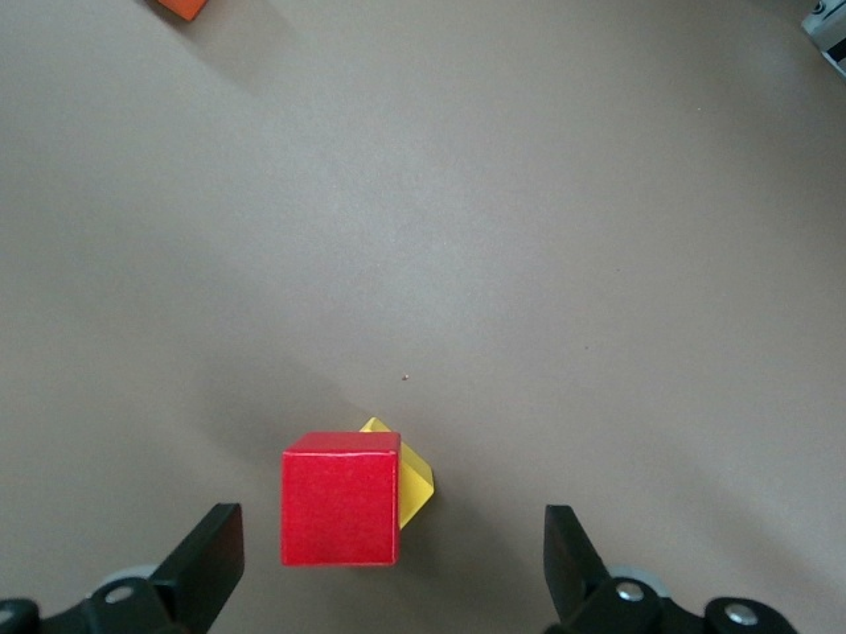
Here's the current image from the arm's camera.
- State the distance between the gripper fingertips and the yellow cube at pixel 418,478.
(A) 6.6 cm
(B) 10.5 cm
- (B)
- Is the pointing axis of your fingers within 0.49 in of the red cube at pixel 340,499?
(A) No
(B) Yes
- (A)
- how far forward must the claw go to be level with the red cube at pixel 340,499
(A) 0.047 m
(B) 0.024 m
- (A)
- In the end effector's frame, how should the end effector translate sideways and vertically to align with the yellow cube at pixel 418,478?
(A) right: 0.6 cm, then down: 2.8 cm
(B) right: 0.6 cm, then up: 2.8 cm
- (A)
